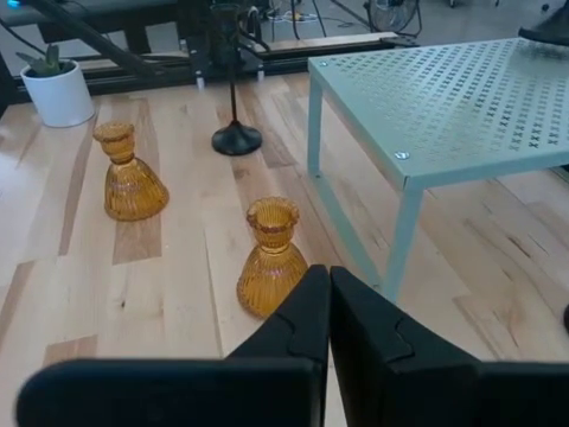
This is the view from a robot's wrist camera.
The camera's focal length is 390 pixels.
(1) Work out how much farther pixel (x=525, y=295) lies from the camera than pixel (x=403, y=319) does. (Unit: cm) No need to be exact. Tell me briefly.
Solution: The extra depth of pixel (x=525, y=295) over pixel (x=403, y=319) is 26 centimeters.
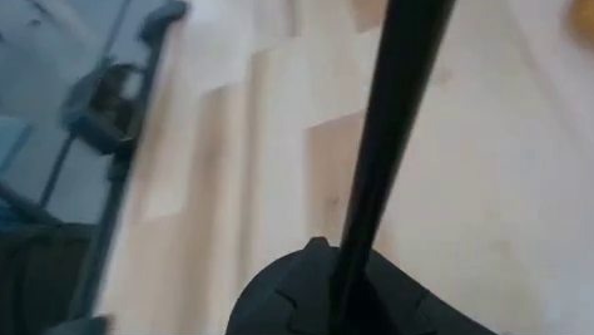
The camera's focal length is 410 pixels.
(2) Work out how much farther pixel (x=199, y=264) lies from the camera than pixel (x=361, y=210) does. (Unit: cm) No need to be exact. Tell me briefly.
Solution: The extra depth of pixel (x=199, y=264) over pixel (x=361, y=210) is 17 centimeters.
